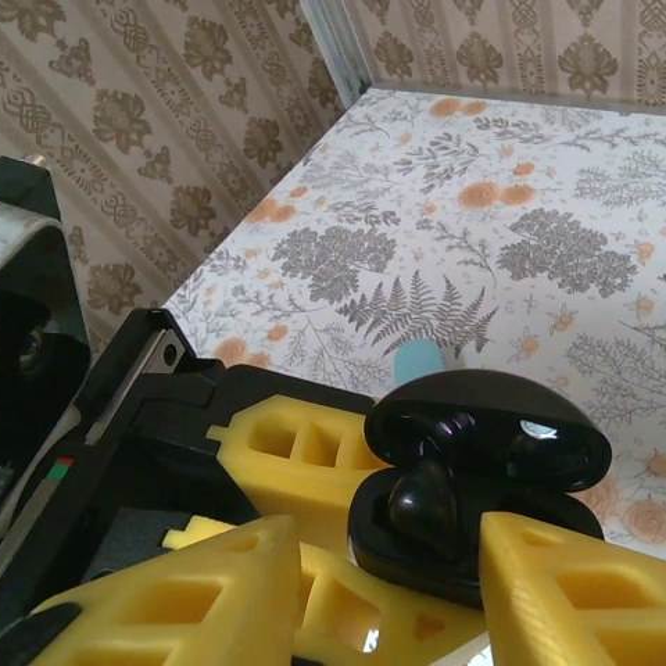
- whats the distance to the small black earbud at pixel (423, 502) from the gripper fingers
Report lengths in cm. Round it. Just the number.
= 1
